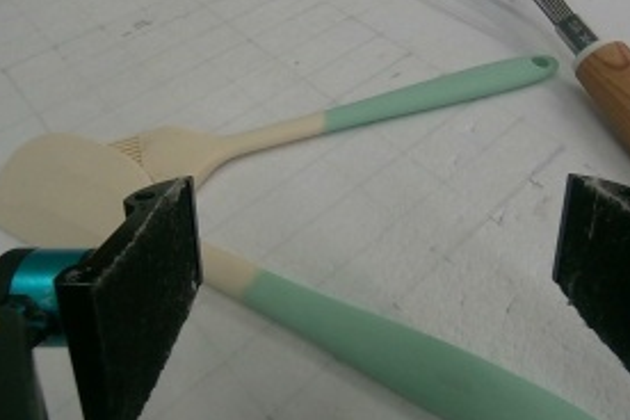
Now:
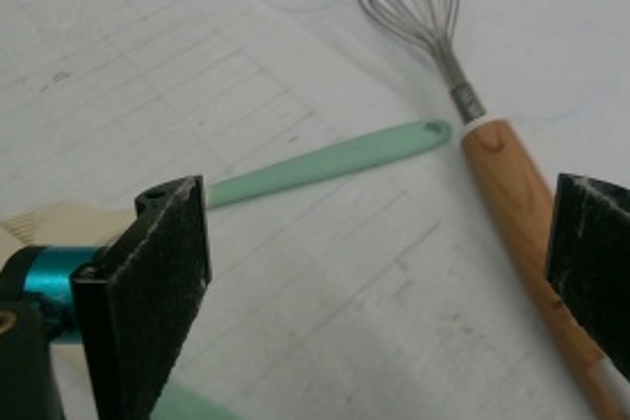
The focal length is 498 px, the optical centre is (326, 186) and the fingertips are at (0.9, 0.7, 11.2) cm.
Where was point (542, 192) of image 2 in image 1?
out of view
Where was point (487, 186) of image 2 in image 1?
[617, 102]
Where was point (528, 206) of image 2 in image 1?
out of view
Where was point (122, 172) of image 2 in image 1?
[221, 104]
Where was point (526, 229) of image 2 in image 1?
out of view
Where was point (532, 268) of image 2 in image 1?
out of view
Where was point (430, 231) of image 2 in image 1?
[556, 153]
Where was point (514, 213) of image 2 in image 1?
out of view
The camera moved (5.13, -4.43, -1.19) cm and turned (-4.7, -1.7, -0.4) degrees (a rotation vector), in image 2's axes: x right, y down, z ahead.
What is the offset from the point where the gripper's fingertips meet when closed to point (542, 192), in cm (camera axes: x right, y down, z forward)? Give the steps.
Match in image 1: out of view, so can't triangulate
Estimated depth ≈ 17.7 cm
Right of the camera = (x - centre x) × depth / focal length = (542 - 326) × 17.7 / 498 = 7.7 cm
Down from the camera = (y - centre y) × depth / focal length = (192 - 186) × 17.7 / 498 = 0.2 cm
From the fingertips = (right, down, depth) - fingertips = (7.7, 0.2, 17.7) - (0.9, 0.7, 11.2) = (6.8, -0.5, 6.5) cm
Would closing now pinch that exact spot? no
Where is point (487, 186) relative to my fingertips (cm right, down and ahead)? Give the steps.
Match in image 1: (617, 102)
Lens distortion: small
With the camera's turn undone = (617, 102) rotated by (4.7, 1.7, 0.4) degrees = (643, 60)
Disparity in x = 643 - 487 = 156 px
Pixels from centre = 643 - 326 = 317 px
Depth = (focal length × move right - pixels from centre × move ahead) / disparity = (498 × 5.13 - 317 × (-1.19)) / 156 = (2554.74 - (-377.23)) / 156 = 2931.97 / 156 = 18.8 cm
Right of the camera = (x - centre x) × depth / focal length = (487 - 326) × 18.8 / 498 = 6.1 cm
Down from the camera = (y - centre y) × depth / focal length = (186 - 186) × 18.8 / 498 = 0.0 cm
From the fingertips = (right, down, depth) - fingertips = (6.1, 0.0, 18.8) - (0.9, 0.7, 11.2) = (5.2, -0.7, 7.6) cm
Would closing now pinch that exact spot? no
